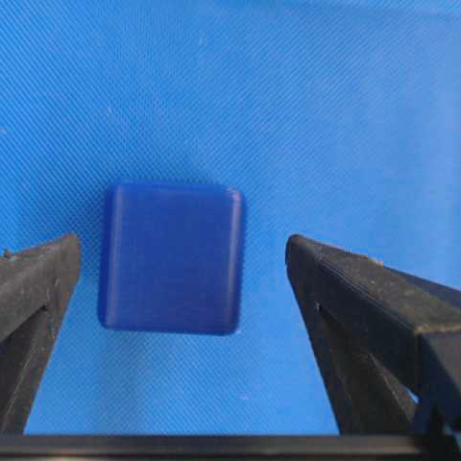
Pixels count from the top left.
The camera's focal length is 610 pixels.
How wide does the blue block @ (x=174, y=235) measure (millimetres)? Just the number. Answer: 34
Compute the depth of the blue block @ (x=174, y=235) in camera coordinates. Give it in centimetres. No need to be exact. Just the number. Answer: 15
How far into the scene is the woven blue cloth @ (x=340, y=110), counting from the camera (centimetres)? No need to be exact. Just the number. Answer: 19
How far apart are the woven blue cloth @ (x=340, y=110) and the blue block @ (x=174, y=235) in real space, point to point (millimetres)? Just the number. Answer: 78
